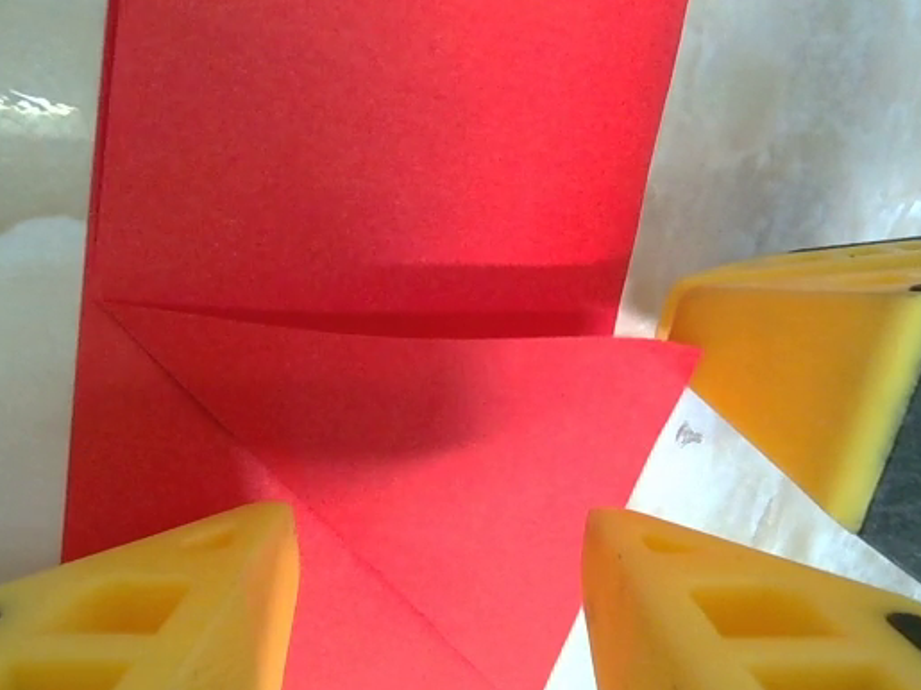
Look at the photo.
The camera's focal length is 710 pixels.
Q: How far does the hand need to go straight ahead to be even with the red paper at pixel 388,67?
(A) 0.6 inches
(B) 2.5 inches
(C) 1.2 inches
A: C
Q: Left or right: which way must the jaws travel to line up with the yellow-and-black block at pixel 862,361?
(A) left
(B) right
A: B
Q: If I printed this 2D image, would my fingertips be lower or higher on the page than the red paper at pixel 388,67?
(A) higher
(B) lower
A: B
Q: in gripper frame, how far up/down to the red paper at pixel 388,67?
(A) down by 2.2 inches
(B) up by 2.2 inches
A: B
